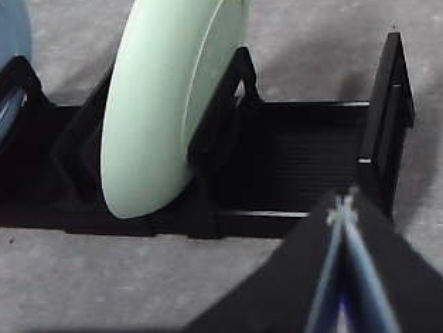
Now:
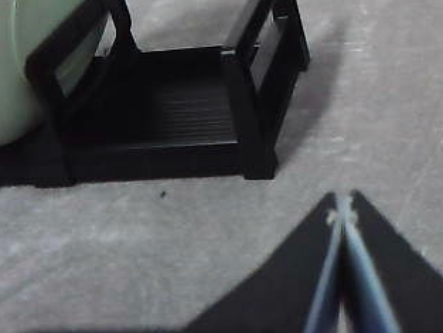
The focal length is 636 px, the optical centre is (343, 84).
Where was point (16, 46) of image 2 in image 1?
[184, 143]
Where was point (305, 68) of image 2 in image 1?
[411, 125]
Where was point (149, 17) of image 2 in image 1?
[259, 48]
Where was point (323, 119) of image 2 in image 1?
[433, 187]
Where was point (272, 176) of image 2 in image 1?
hidden
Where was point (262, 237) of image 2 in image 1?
hidden
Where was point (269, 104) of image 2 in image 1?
[389, 180]
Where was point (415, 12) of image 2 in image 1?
out of view
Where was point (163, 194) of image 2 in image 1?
hidden
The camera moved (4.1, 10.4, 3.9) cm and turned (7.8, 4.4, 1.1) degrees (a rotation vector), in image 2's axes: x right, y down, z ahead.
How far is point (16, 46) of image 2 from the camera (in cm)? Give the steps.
Match in image 1: (184, 143)
Lens distortion: small
Without the rotation = (184, 143) rotated by (-7.8, -4.4, -1.1) degrees = (129, 238)
Disparity in y = 238 - 46 = 192 px
Pixels from centre = 238 - 84 = 154 px
Depth = (focal length * move down - pixels from centre * move ahead) / disparity = (636 * 10.4 - 154 * 3.9) / 192 = (6614.4 - 600.6) / 192 = 6013.8 / 192 = 31.3 cm
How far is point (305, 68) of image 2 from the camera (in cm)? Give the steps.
Match in image 1: (411, 125)
Lens distortion: small
Without the rotation = (411, 125) rotated by (-7.8, -4.4, -1.1) degrees = (364, 212)
Disparity in y = 212 - 68 = 144 px
Pixels from centre = 212 - 84 = 128 px
Depth = (focal length * move down - pixels from centre * move ahead) / disparity = (636 * 10.4 - 128 * 3.9) / 144 = (6614.4 - 499.2) / 144 = 6115.2 / 144 = 42.5 cm
